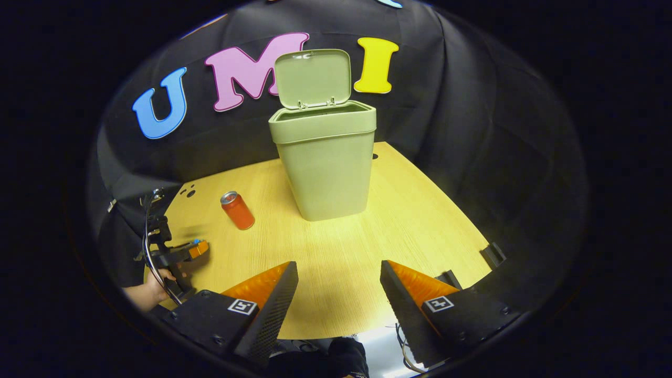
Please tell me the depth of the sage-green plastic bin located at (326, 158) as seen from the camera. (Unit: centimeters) 31.4 centimeters
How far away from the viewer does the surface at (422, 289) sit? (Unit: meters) 0.086 meters
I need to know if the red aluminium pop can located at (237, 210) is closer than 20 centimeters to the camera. no
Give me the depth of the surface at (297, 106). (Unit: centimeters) 38.6 centimeters
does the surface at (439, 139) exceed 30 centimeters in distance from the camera yes
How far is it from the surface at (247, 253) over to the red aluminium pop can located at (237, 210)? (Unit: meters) 0.126 meters
